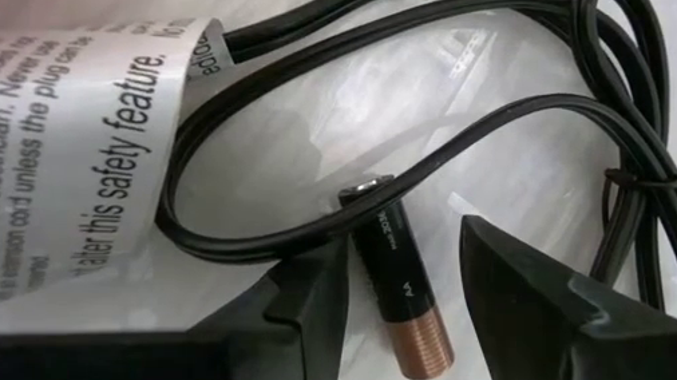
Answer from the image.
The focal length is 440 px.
The camera's distance to the printed paper label near (59, 143) comes out to 65 mm.
The camera's distance to pixel (376, 293) comes out to 109 mm.
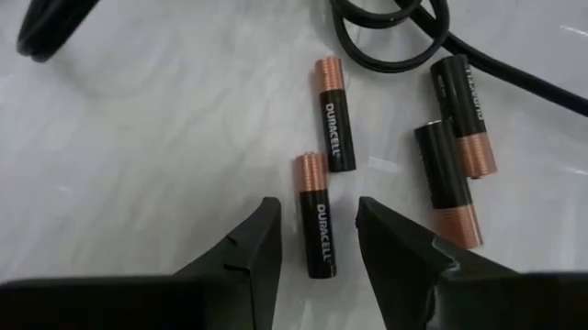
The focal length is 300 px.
The camera's distance to the black-and-copper Duracell battery near (316, 225) comes out to 106 mm.
The camera's distance to pixel (375, 254) comes out to 88 mm.
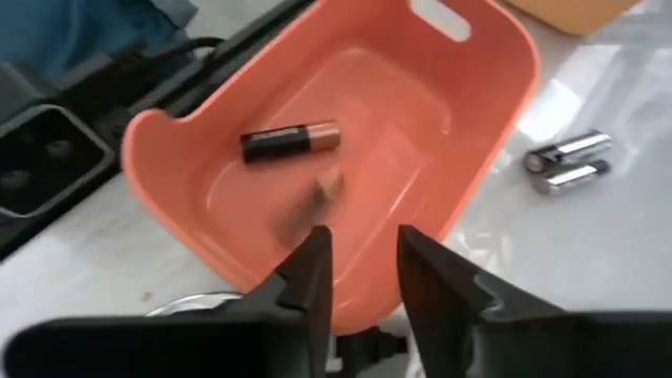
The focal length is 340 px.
The camera's distance to the orange tray near (494, 95) comes out to 173 mm.
The camera's distance to pixel (34, 167) comes out to 125 mm.
